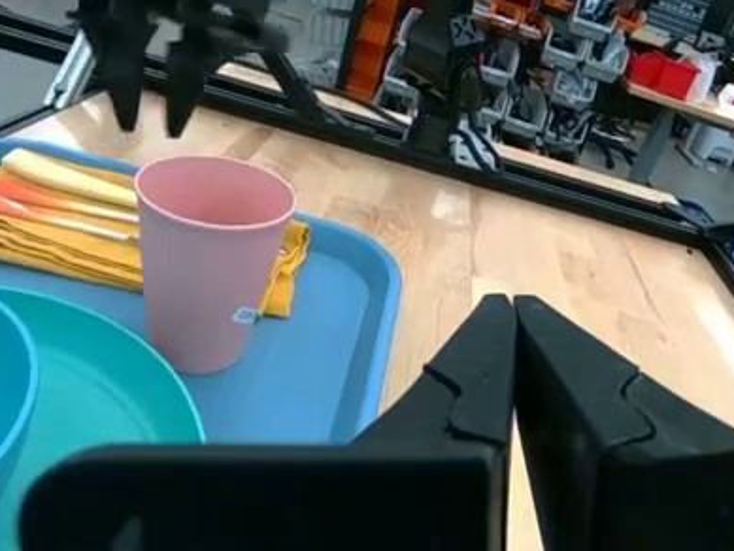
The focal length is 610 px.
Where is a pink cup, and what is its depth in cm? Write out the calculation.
Location: (216, 204)
Edge pixels: (214, 157), (214, 370)
Apparent span = 370 - 157 = 213 px
Actual span ≈ 12.1 cm
Depth = focal length · actual span / apparent span = 610 · 12.1 / 213 = 34.7 cm
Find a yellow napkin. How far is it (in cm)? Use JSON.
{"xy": [44, 248], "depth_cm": 38.4}
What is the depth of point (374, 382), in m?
0.358
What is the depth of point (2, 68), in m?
2.549
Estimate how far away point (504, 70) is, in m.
2.334
